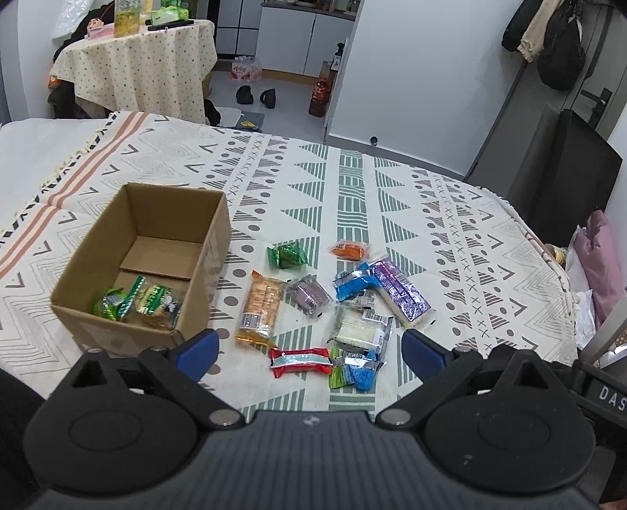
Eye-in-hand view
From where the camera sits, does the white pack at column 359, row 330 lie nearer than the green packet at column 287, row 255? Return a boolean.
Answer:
True
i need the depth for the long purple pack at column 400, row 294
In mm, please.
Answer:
387 mm.
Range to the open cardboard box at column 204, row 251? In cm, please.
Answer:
27.6 cm.
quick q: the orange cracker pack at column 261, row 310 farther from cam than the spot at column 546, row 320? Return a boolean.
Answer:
False
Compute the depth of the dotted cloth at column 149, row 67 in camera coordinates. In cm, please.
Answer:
62.5 cm.
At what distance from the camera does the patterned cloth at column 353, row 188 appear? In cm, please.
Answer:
57.1 cm.
